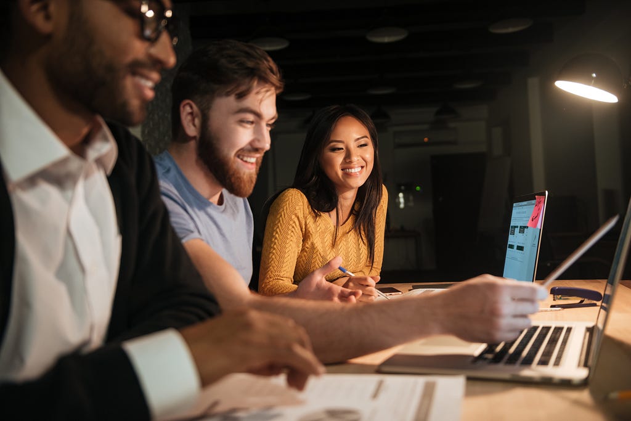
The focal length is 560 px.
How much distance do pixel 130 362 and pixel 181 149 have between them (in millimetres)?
969

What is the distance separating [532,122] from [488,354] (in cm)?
805

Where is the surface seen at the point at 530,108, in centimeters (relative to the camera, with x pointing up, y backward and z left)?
(153, -841, -323)

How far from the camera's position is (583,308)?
64.9 inches

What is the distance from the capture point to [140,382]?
2.07ft

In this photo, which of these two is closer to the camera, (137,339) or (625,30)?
(137,339)

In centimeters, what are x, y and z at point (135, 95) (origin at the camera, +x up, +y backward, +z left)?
(17, -84, 27)

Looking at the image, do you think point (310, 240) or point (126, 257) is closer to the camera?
point (126, 257)

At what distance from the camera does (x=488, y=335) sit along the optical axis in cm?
98

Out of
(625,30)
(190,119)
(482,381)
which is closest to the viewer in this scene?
(482,381)

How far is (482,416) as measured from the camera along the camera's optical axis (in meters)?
0.77

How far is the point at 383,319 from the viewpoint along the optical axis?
1025 millimetres

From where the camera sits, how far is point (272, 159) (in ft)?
36.6

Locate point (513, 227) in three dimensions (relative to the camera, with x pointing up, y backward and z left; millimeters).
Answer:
(-62, -2080, -738)

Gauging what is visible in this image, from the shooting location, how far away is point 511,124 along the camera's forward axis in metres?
9.34

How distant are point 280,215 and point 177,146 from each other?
810 mm

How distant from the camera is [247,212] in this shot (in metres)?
1.93

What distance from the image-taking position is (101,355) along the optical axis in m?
0.64

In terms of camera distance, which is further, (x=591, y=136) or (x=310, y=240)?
(x=591, y=136)

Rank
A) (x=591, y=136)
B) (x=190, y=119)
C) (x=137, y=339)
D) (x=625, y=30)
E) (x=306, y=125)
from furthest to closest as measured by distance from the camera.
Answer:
(x=306, y=125), (x=591, y=136), (x=625, y=30), (x=190, y=119), (x=137, y=339)

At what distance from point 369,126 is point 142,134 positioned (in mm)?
2589

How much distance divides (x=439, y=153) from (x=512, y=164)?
192 cm

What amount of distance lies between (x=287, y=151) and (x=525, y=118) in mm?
4612
